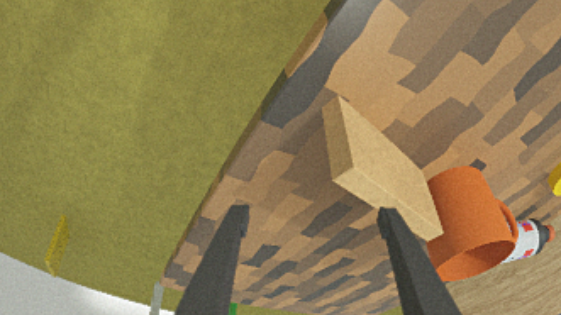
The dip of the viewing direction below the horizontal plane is 44 deg.
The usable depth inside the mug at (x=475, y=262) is 9 cm.
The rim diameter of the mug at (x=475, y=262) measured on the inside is 9 cm.
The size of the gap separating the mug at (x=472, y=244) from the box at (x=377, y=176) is 2 cm.
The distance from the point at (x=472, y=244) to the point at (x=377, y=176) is 14 cm.
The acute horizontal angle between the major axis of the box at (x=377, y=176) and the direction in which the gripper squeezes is 42 deg.
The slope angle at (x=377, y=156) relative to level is 90 deg.
